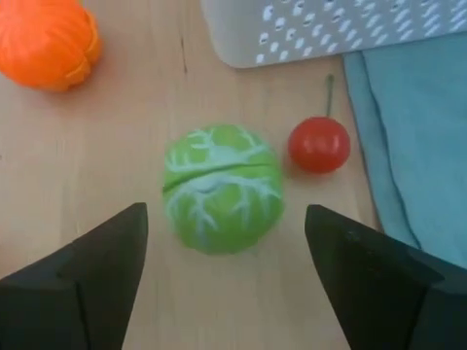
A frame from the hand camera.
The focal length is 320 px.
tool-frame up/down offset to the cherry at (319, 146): up 2 cm
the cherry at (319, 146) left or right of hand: right
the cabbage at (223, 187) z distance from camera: 11 cm
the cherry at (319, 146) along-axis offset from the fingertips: 3 cm
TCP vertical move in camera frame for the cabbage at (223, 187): up
